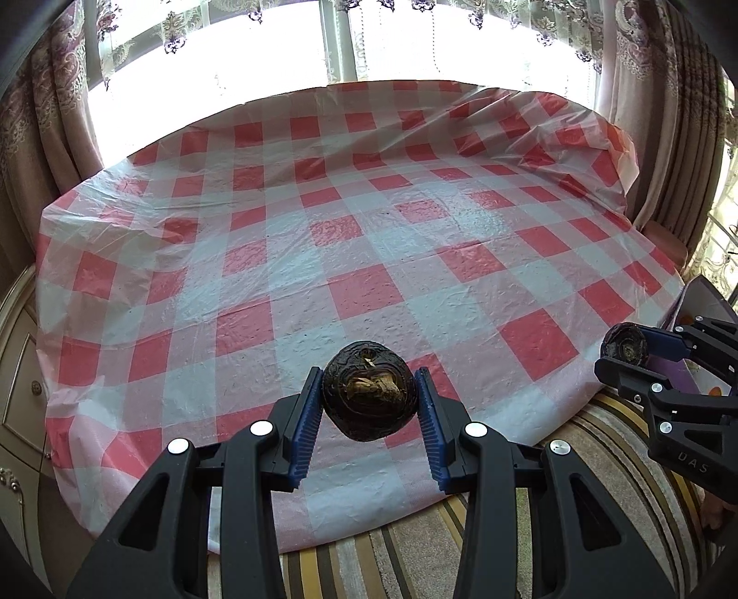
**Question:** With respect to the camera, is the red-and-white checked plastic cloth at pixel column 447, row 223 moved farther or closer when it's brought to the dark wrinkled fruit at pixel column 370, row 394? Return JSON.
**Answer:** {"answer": "closer"}

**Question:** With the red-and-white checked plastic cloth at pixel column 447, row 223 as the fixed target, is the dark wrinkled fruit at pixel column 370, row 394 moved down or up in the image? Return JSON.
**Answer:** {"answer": "up"}

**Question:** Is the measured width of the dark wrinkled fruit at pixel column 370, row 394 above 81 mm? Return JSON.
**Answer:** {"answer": false}

